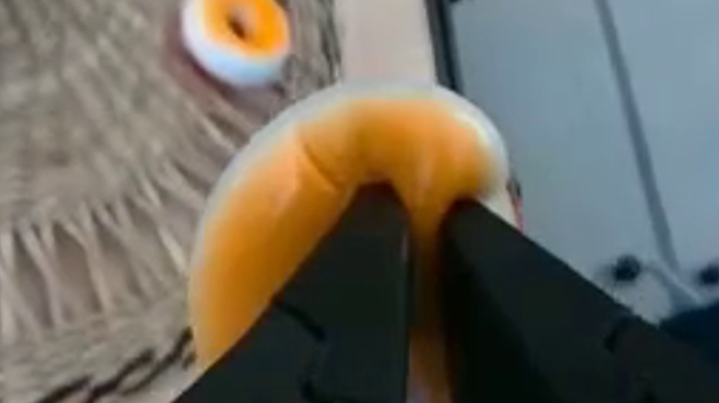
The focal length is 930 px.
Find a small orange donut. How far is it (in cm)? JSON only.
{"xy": [237, 24], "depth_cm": 40.0}
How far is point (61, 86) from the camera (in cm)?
35.0
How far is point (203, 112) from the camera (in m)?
0.392
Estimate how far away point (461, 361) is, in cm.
9.0
